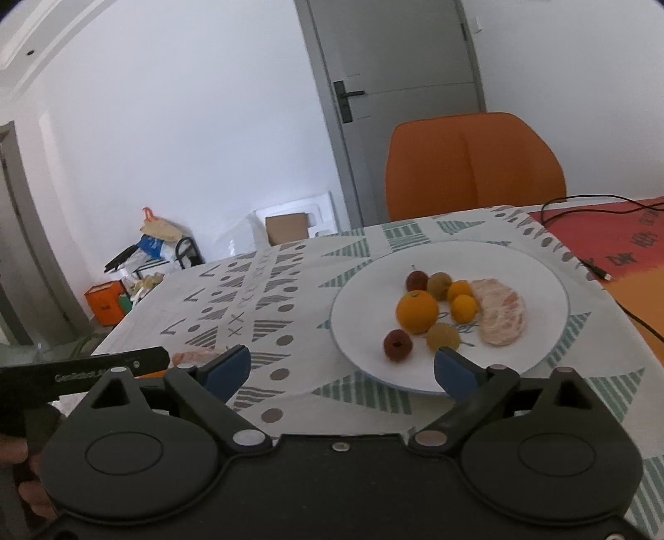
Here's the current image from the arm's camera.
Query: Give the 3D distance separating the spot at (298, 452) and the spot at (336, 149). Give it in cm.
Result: 169.6 cm
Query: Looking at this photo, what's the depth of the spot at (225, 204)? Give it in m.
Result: 1.775 m
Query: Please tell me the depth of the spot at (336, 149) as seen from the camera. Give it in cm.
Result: 159.1 cm
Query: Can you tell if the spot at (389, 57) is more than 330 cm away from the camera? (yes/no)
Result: no
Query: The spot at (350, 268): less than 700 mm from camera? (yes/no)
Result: yes
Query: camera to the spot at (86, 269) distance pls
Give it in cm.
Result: 205.0 cm
